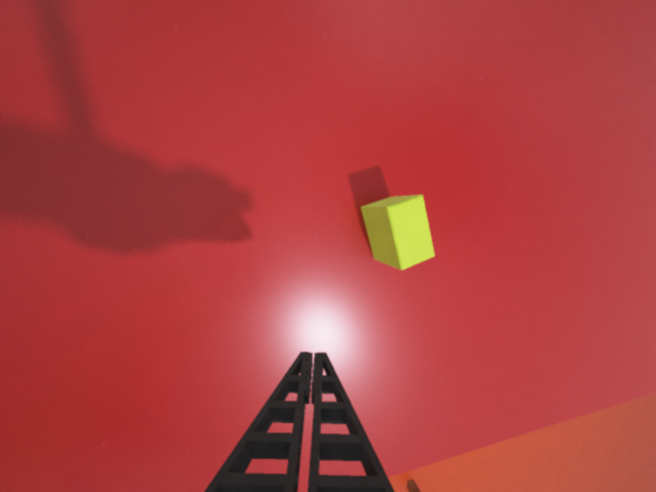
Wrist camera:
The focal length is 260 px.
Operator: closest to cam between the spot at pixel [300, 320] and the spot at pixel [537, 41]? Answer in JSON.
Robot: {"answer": "spot at pixel [300, 320]"}
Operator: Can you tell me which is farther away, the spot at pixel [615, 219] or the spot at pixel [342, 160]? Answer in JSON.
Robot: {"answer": "spot at pixel [615, 219]"}
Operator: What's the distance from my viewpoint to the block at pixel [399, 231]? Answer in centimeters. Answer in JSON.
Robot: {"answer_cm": 20.1}
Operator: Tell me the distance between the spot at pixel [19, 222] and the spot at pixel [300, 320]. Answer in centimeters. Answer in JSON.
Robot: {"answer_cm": 20.7}
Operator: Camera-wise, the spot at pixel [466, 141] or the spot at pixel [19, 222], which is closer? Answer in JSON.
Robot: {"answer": "spot at pixel [19, 222]"}
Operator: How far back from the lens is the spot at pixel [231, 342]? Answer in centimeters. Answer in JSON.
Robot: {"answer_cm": 22.1}
